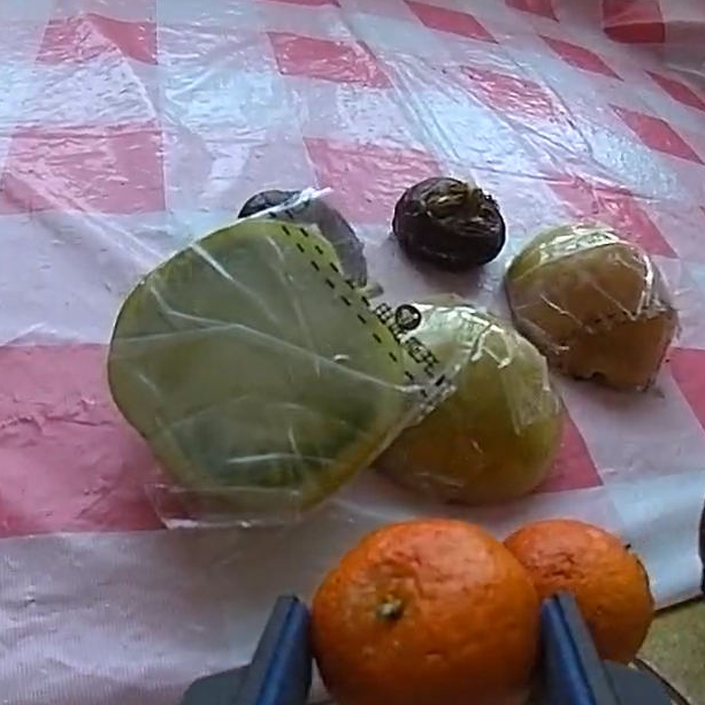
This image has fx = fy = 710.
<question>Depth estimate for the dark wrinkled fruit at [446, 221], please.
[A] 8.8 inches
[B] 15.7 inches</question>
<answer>[A]</answer>
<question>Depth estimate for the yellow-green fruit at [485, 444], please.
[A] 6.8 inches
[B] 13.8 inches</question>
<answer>[A]</answer>
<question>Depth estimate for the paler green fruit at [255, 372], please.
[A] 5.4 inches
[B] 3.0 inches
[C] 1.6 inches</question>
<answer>[A]</answer>
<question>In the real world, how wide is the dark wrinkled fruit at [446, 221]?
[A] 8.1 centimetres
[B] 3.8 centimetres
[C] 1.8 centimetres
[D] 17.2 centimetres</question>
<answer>[B]</answer>
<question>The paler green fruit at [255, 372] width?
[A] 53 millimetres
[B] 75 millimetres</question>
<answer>[A]</answer>
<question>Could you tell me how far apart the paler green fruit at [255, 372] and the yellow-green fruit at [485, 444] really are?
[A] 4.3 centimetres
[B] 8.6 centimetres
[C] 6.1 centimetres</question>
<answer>[C]</answer>
